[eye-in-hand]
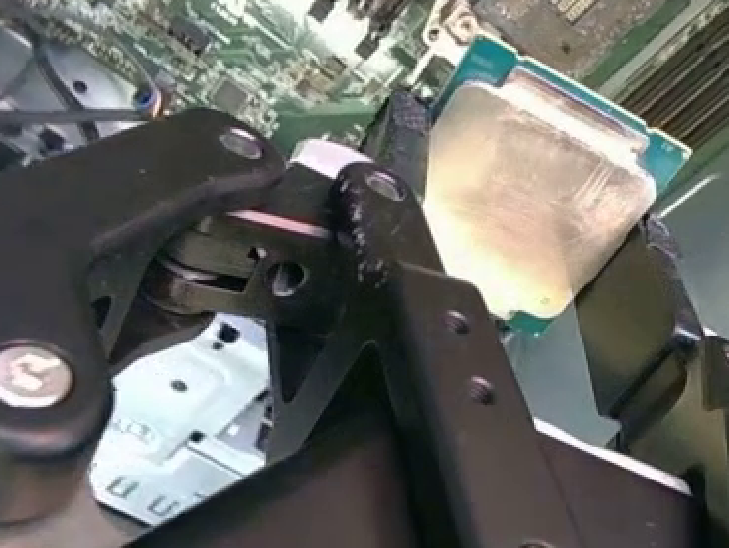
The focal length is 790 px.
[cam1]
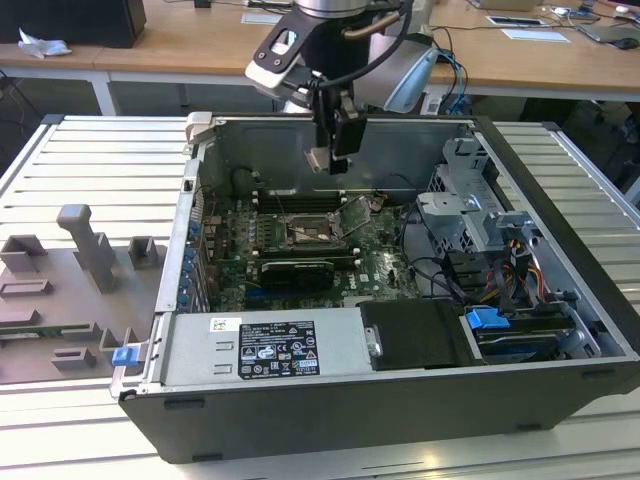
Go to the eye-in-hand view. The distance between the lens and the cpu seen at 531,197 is 5 inches.
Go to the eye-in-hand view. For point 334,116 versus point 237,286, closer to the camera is point 237,286.
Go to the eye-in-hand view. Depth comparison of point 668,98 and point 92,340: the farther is point 668,98.
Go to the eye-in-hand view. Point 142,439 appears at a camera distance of 13 inches.
